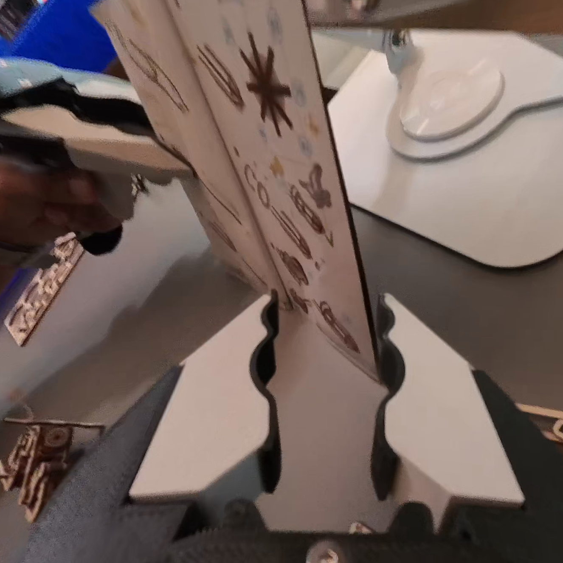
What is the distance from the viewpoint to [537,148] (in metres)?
0.176

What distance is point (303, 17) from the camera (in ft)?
0.271

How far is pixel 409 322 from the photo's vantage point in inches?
4.14

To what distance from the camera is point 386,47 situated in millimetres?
260

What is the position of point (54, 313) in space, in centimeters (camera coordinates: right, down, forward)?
(-26.8, 4.5, 46.0)

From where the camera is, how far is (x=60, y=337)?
1.383 feet

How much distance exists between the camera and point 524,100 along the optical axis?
0.189 m

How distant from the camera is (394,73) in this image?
0.890 ft

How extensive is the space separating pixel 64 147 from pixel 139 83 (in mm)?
53

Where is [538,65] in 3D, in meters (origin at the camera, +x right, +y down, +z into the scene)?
(0.151, -0.124, 0.197)

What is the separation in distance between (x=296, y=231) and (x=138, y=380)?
22.0 cm

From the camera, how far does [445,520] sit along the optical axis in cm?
5.5

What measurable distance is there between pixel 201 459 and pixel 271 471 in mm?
15

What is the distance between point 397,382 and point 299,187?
0.076 meters

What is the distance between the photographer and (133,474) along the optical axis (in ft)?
0.216

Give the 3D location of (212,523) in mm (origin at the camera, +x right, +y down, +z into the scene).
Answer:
(-13, 47, 63)
